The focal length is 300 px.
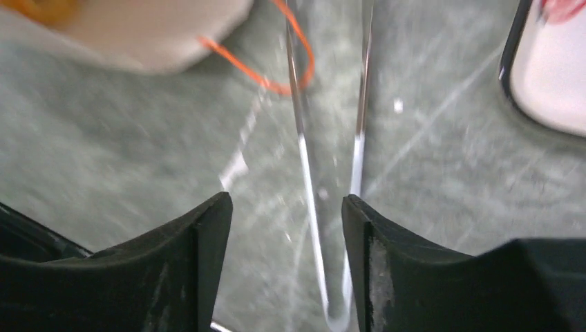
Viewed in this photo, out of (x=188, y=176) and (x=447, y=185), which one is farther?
(x=188, y=176)

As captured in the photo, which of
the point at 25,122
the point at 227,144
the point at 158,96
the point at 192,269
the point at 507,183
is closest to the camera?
the point at 192,269

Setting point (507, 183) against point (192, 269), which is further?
point (507, 183)

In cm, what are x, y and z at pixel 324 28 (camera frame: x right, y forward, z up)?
(2.3, 26.8, 12.2)

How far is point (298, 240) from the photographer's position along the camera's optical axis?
0.25 meters

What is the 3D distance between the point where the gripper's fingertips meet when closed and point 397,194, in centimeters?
12.2

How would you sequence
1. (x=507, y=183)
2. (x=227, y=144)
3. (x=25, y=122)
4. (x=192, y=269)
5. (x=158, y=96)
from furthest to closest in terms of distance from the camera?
(x=25, y=122), (x=158, y=96), (x=227, y=144), (x=507, y=183), (x=192, y=269)

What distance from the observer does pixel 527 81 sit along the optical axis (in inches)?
8.81

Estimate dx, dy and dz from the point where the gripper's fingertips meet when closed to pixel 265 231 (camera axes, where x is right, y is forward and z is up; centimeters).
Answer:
(-2.3, 10.7, -3.8)

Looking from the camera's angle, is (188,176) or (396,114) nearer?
(396,114)

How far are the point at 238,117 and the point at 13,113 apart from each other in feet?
0.89

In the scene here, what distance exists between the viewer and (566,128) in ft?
0.69

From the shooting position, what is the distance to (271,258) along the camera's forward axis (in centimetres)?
25.2

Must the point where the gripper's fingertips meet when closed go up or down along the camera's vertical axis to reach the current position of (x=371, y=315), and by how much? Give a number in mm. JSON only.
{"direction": "down", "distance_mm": 25}

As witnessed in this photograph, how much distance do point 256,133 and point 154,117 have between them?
0.357 ft

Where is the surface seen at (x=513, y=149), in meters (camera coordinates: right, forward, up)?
(0.163, 0.224, 0.012)

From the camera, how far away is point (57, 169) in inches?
12.22

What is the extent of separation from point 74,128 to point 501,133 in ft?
1.32

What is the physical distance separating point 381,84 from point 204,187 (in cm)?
18.0

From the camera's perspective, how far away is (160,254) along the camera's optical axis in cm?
7.6

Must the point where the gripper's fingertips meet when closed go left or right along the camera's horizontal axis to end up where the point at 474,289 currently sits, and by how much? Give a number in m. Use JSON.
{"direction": "right", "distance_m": 0.030}

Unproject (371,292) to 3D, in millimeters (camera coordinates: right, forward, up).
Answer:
(21, 85, -36)

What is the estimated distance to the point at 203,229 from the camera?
10.3 centimetres

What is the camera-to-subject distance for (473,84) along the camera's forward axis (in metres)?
0.24

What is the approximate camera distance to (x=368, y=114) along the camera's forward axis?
25.0 centimetres

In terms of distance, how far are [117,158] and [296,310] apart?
0.23 metres

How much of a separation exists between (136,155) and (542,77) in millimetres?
353
